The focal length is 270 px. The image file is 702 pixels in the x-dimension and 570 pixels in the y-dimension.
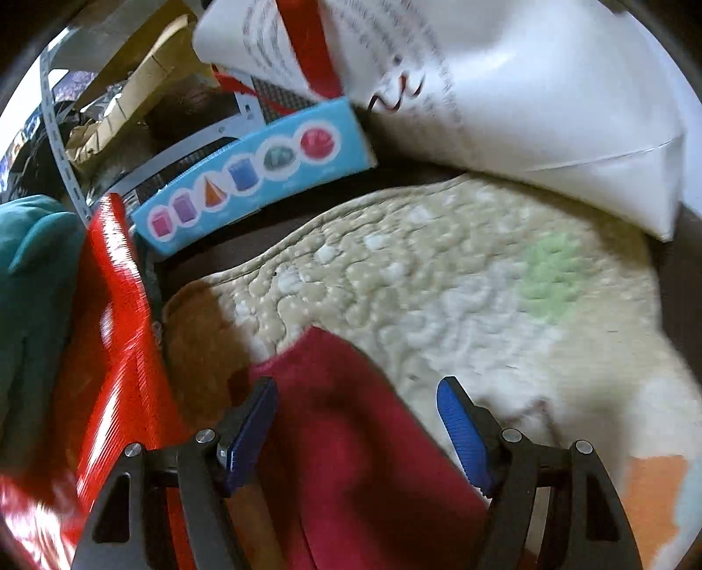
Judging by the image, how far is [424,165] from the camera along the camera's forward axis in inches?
7.08

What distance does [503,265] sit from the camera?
157 mm

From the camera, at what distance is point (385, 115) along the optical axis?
0.144 meters

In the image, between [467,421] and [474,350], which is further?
[474,350]

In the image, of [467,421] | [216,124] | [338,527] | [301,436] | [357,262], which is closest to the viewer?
[467,421]

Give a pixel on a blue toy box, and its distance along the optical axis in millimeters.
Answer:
(249, 176), 155 millimeters

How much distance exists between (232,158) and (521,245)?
8.03 inches

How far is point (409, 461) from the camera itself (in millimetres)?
121

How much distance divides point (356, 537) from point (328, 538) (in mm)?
14

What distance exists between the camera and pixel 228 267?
158mm

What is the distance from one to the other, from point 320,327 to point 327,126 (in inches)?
4.97

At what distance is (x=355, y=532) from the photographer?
0.099m

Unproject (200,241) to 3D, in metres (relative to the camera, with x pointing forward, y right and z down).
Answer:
(0.177, -0.115, -0.053)

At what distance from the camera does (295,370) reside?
5.72 inches

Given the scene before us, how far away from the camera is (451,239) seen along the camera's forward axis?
15.8cm

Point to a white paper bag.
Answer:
(525,88)

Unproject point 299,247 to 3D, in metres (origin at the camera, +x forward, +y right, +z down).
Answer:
(0.158, -0.032, -0.038)

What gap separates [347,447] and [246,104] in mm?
465

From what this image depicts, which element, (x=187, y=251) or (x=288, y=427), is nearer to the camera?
(x=288, y=427)
